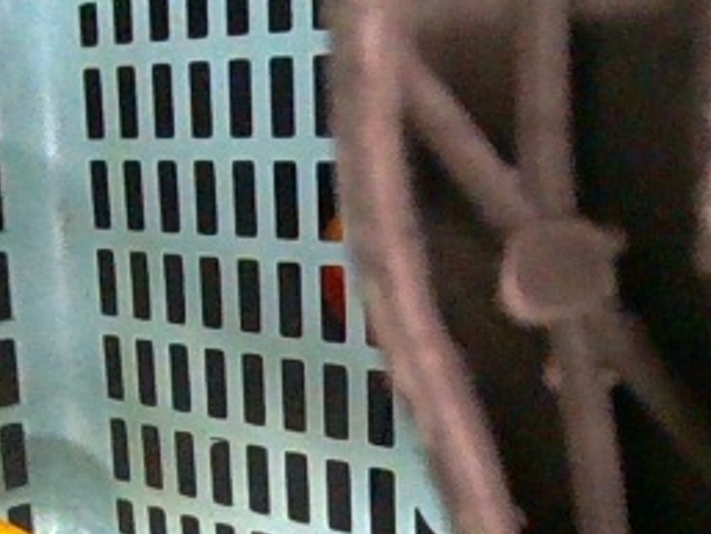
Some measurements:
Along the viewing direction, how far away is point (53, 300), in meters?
Roughly 0.343 m
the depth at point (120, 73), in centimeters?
Roughly 32.6 cm
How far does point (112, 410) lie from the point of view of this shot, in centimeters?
Roughly 34.7 cm
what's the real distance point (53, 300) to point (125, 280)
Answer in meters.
Roughly 0.027 m
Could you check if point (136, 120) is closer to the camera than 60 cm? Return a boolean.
True
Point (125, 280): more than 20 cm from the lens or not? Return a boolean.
True
